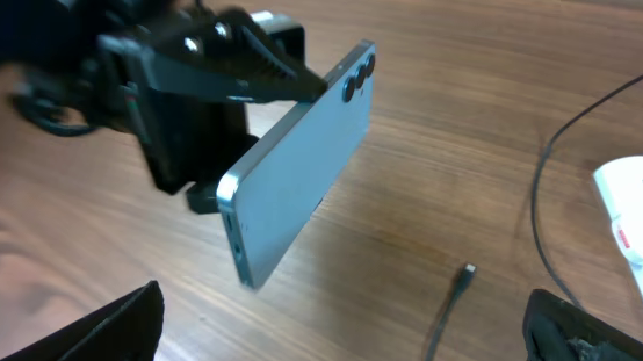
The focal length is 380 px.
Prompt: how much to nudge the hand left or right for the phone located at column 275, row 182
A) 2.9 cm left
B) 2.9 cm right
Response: A

